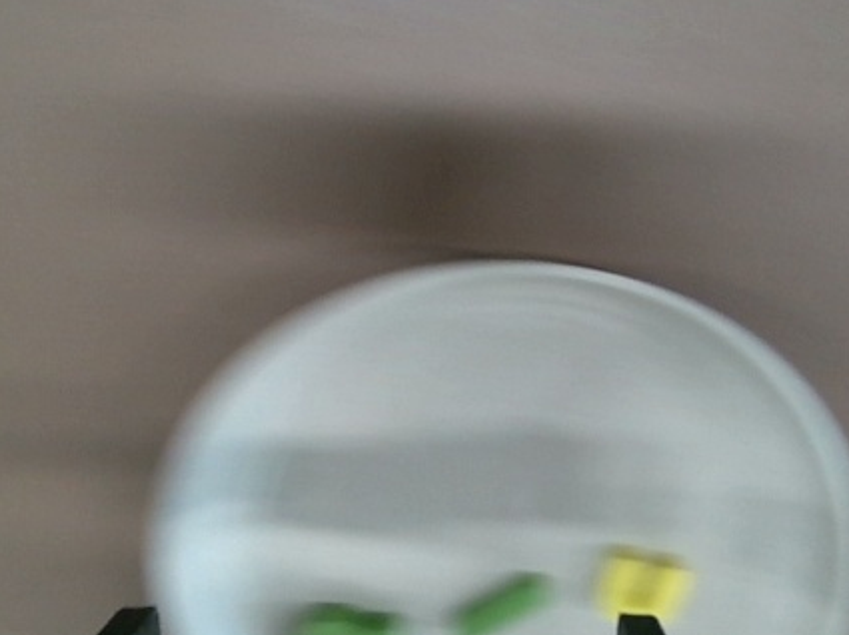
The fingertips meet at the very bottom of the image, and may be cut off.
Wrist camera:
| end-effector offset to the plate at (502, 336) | 27mm right; 57mm up; 60mm forward |
